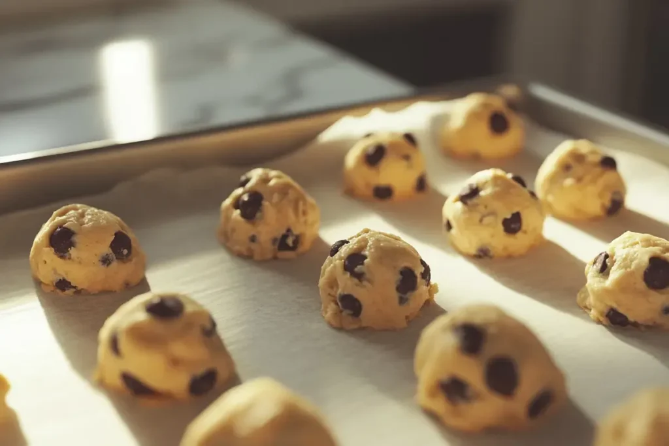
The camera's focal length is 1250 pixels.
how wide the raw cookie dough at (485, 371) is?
Approximately 4.5 cm.
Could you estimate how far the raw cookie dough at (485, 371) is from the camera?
Approximately 35.4 cm.
